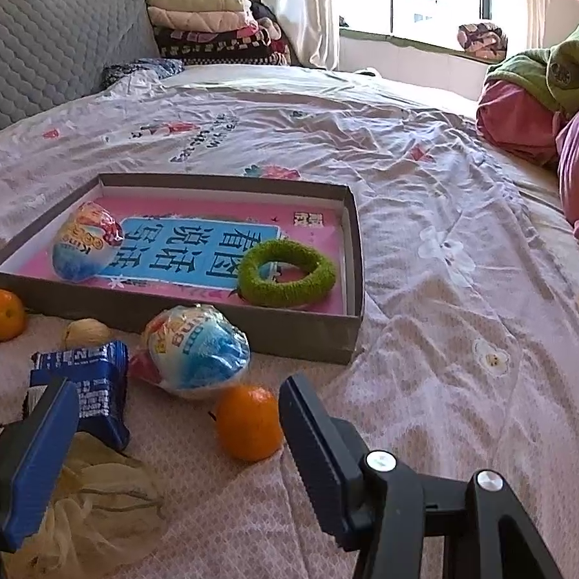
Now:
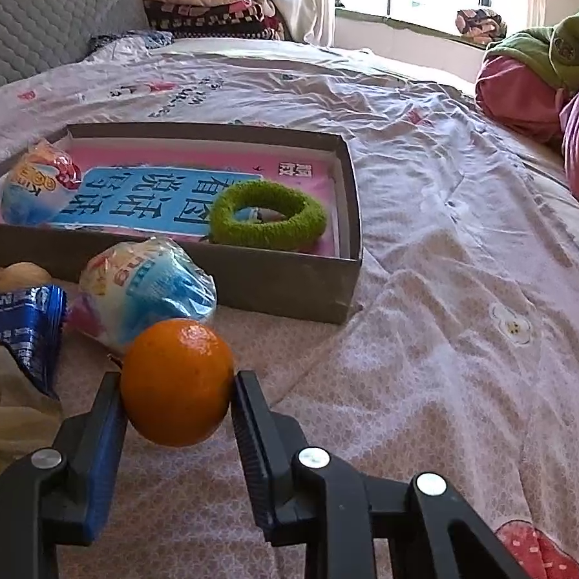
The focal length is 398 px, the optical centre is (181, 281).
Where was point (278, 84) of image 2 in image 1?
[289, 122]
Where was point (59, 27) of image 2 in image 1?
[74, 59]
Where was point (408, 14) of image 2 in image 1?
[410, 31]
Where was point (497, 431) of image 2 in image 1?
[471, 448]
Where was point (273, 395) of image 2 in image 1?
hidden
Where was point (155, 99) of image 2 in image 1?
[175, 142]
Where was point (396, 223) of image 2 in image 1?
[396, 269]
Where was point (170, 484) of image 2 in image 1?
[222, 491]
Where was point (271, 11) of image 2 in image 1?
[277, 35]
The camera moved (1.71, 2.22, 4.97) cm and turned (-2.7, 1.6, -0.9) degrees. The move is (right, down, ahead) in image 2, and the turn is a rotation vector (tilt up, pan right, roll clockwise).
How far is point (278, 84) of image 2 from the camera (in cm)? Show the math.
Match in image 1: (289, 122)
Lens distortion: too large to triangulate
Depth: about 64.5 cm
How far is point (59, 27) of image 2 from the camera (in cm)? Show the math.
Match in image 1: (74, 59)
Lens distortion: too large to triangulate
Depth: about 108.8 cm
